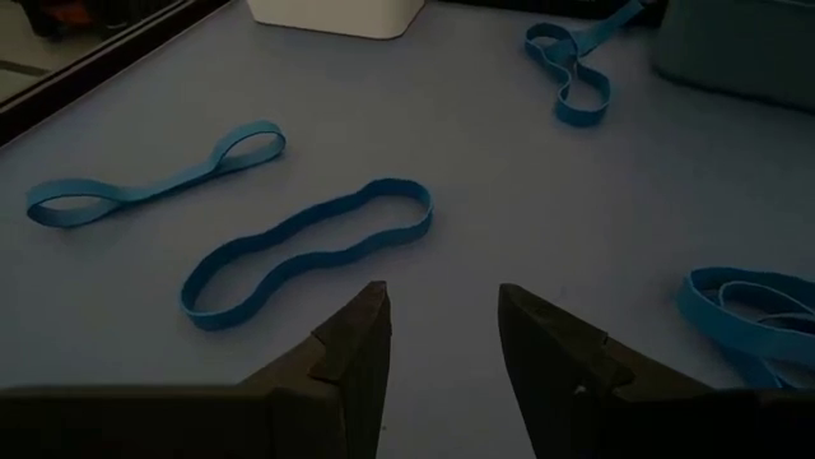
> How much do the fingers need to go left or right to get in line with the blue strip located at (386, 186) (mm)? Roughly is fine.
left 27mm
> depth from camera for the blue strip located at (386, 186)
[mm] Roughly is fine.
276mm
